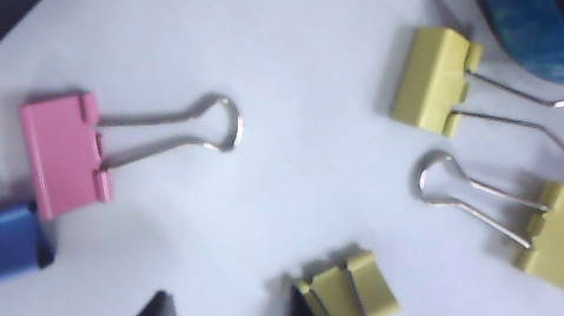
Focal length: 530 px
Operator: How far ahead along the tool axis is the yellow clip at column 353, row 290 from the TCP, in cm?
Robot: 2.7 cm
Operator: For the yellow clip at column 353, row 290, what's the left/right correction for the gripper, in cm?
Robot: 2.6 cm to the right
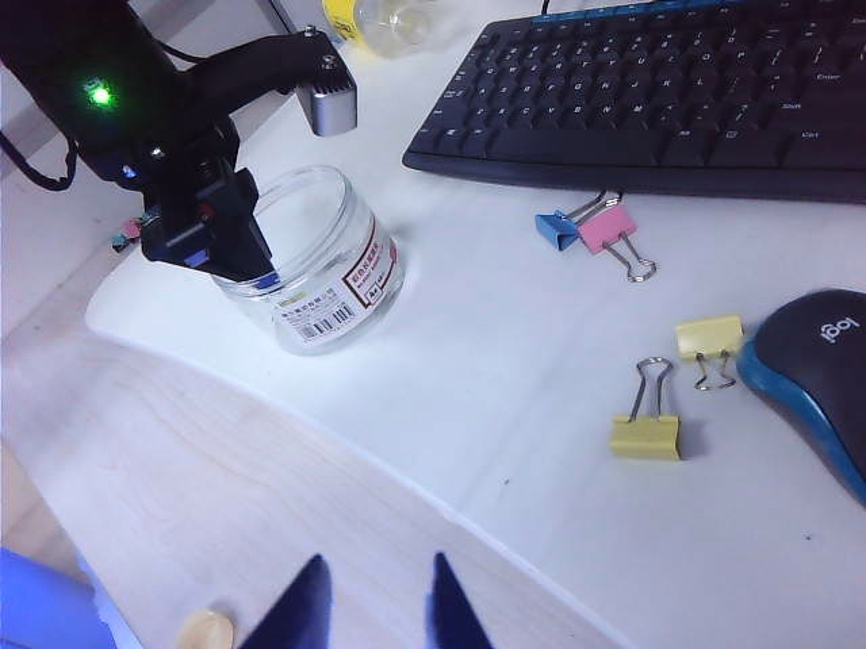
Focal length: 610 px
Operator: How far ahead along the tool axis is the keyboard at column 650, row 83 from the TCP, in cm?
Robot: 31.2 cm
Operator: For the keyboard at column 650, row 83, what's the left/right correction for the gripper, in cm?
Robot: 12.2 cm to the right
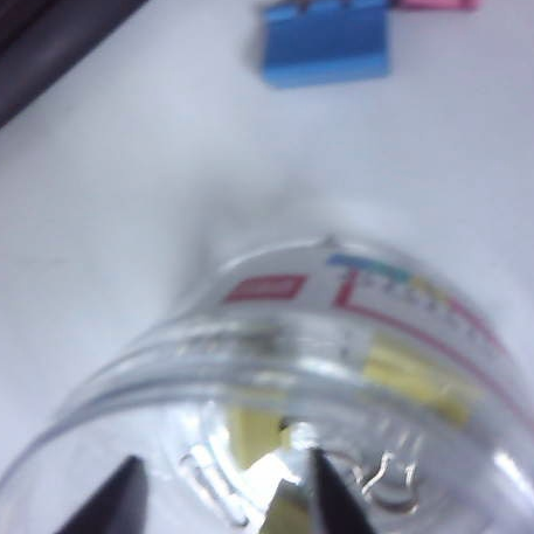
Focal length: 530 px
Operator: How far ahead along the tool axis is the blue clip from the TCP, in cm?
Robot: 4.7 cm
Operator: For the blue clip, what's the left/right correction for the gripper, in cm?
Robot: 1.8 cm to the right
